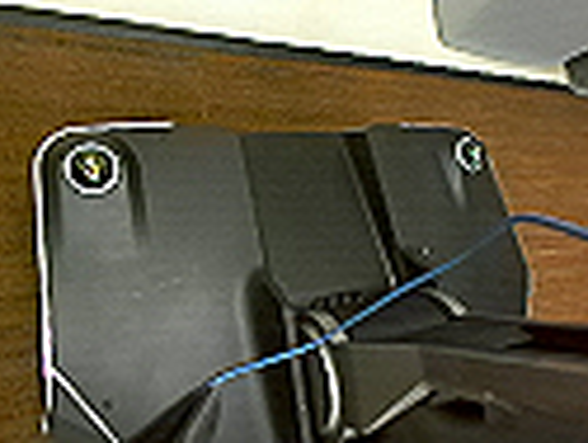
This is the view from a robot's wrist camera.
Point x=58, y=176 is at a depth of 43 cm.
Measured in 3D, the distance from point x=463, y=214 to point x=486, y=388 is 43 cm.
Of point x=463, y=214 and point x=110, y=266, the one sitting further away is point x=463, y=214.
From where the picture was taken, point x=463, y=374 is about 28 cm away.
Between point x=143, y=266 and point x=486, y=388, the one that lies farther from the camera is point x=143, y=266.
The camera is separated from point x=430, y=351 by 32 cm.
